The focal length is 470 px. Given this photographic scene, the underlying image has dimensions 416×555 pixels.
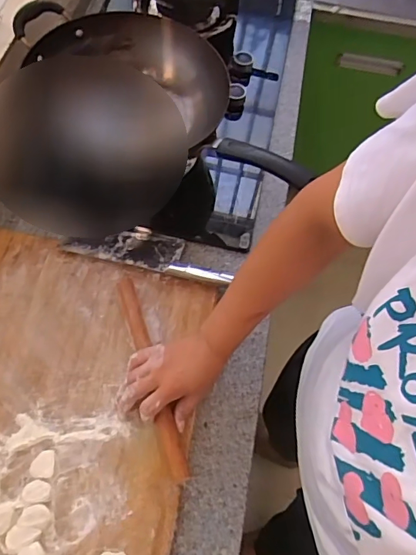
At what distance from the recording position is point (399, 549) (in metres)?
0.317

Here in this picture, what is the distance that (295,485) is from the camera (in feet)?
4.331

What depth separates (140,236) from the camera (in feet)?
2.433

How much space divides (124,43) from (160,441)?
639mm

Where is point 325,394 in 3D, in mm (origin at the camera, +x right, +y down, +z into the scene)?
(123, 123, 499)

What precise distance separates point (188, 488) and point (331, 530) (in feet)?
0.627

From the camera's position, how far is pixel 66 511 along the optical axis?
56.4 centimetres

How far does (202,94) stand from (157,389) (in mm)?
432

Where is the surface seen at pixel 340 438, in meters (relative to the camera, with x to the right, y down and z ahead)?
(0.111, 0.135, 0.399)

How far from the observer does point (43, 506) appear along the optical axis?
55.1 centimetres

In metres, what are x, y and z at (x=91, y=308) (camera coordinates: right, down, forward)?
(-0.169, 0.045, 0.676)

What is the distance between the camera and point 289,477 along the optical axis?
1.329m

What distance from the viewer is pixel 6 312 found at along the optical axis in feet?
2.141

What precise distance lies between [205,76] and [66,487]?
1.966 ft

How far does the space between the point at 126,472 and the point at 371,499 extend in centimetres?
33.7

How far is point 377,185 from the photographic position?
36.6 cm

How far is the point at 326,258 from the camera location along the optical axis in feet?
1.684
